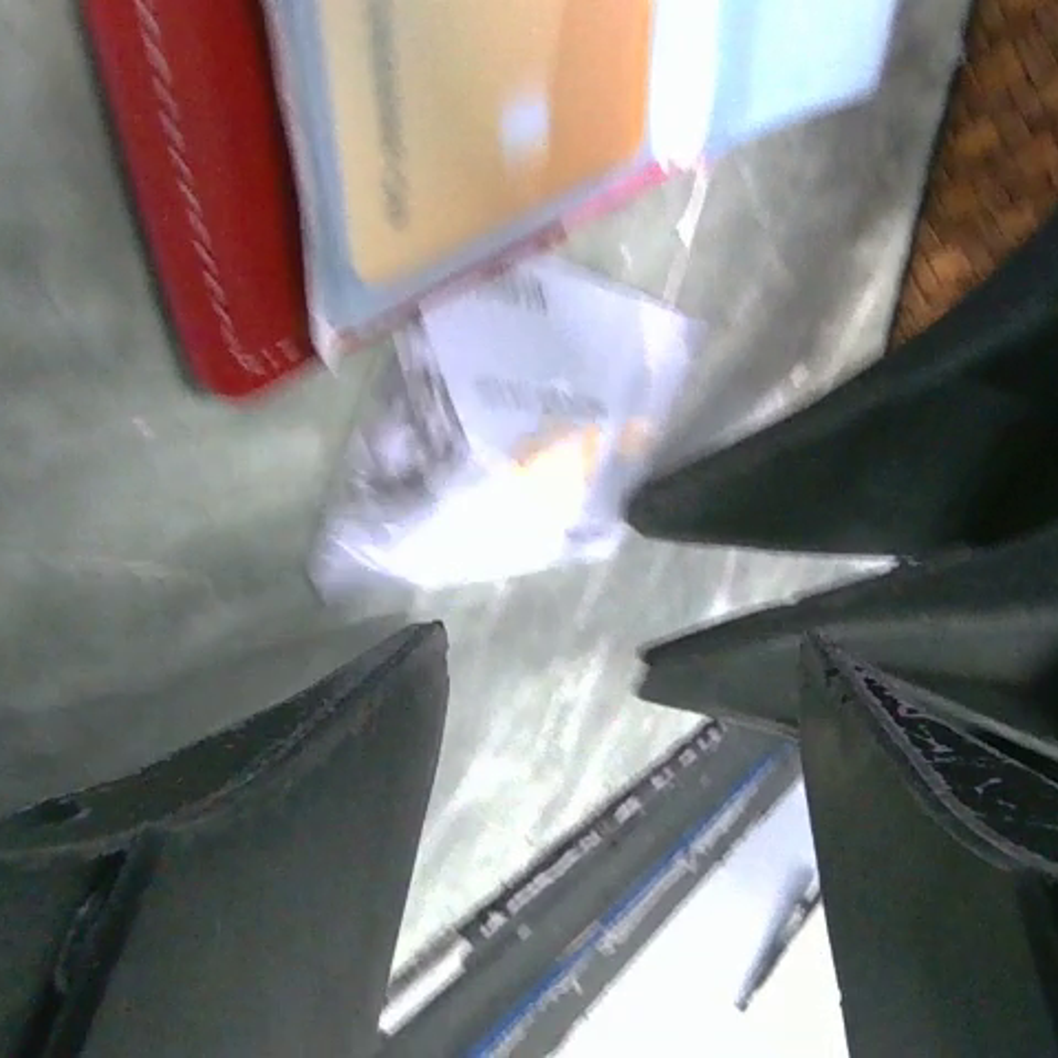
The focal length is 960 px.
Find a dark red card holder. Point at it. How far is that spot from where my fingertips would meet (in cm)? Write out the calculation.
Where the fingertips would meet: pixel (619, 647), depth ≈ 14.9 cm
Dark red card holder: pixel (184, 56), depth ≈ 7.9 cm
Ahead = object depth - fingertip depth = 7.9 - 14.9 = -7.0 cm
Right of the fingertips ≈ -3.4 cm
Down from the fingertips ≈ -5.8 cm
Distance = √(ahead² + right² + down²) = √((-7.0)² + (-3.4)² + (-5.8)²) = 9.7 cm
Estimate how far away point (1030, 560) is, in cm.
14.8
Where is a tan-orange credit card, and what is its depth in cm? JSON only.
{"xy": [488, 89], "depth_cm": 10.3}
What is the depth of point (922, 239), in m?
0.284
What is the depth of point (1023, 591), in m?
0.146
